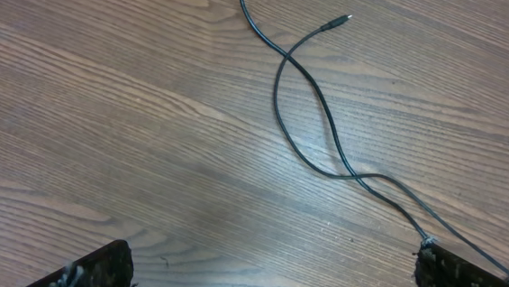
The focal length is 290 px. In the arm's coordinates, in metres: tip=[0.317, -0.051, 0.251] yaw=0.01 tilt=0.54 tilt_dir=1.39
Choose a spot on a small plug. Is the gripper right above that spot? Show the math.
Small plug: pixel (342, 18)
Where the gripper would land: (251, 195)
Offset right in the picture ≈ 0.113 m
Offset up in the picture ≈ 0.225 m
Picture right, in the arm's axes = (cos(yaw), sin(yaw)) = (cos(0.01), sin(0.01)) = (1.000, 0.010)
Picture up, in the arm's axes = (-sin(yaw), cos(yaw)) = (-0.010, 1.000)
Move = offset right × picture right + offset up × picture up = 0.113 × (1.000, 0.010) + 0.225 × (-0.010, 1.000) = (0.111, 0.226) m
New position = tip + move = (0.317, -0.051) + (0.111, 0.226) = (0.428, 0.175) m
Distance to move = √(0.111² + 0.226²) = 0.252 m
Lined up (within 0.02 m)? 0.252 ≥ 0.02, so no
